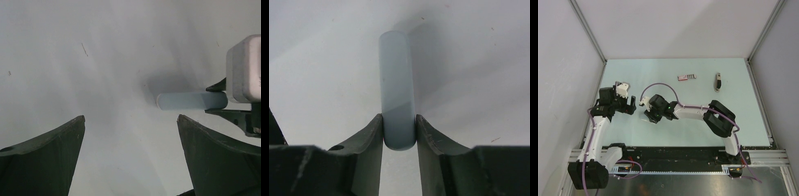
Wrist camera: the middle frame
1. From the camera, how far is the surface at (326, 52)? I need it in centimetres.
18.3 centimetres
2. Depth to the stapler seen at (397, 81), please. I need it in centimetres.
13.5 centimetres
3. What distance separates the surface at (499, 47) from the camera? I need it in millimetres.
162 millimetres
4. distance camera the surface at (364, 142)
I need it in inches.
3.2 inches
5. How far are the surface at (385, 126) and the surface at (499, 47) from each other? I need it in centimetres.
14.0 centimetres
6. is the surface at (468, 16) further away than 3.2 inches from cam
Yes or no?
yes
